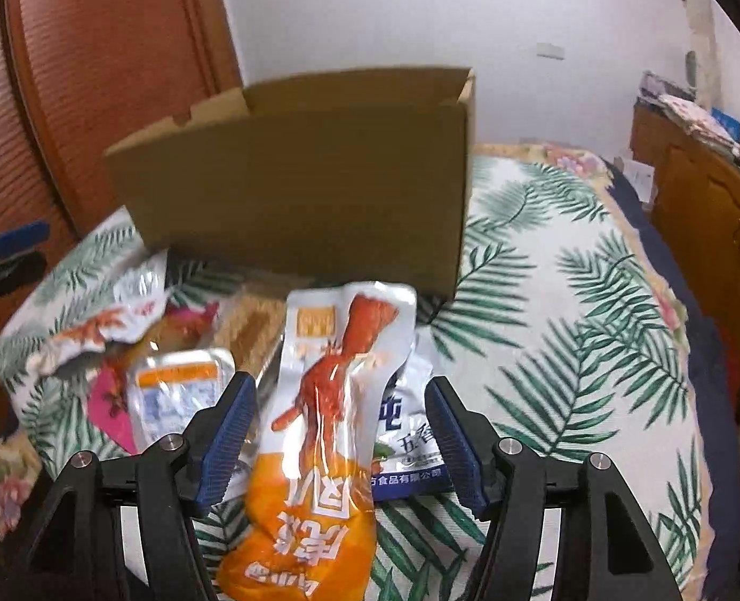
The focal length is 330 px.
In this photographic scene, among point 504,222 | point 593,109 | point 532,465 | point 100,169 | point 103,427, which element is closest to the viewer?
point 532,465

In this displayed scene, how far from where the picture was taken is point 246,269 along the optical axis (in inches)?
9.87

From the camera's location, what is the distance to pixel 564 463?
0.07 m

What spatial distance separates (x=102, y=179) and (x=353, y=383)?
94.7 cm

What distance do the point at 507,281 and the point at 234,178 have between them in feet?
0.64

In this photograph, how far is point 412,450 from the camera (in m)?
0.13

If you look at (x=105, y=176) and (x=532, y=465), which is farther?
(x=105, y=176)

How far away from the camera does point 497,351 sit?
0.579 feet

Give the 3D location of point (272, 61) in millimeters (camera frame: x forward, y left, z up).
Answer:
(1638, 590, 1550)

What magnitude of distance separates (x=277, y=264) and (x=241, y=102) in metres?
0.29

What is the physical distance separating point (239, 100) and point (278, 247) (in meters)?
0.29

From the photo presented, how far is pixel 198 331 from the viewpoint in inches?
6.87

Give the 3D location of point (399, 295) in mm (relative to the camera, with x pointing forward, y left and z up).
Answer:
(158, -14, 3)

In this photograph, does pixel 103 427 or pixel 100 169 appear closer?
pixel 103 427

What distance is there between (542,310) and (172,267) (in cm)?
30.7

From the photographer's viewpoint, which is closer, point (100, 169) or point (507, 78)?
point (100, 169)

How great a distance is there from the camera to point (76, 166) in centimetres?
53.7

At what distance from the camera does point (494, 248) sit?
0.24m

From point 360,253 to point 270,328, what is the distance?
0.07 meters

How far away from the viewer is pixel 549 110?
59.12 inches

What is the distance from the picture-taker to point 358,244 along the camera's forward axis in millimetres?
197

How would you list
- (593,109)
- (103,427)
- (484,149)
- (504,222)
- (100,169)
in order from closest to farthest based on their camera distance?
(103,427)
(504,222)
(100,169)
(484,149)
(593,109)

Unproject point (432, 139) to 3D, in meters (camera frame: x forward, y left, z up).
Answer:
(0.136, -0.030, 0.073)
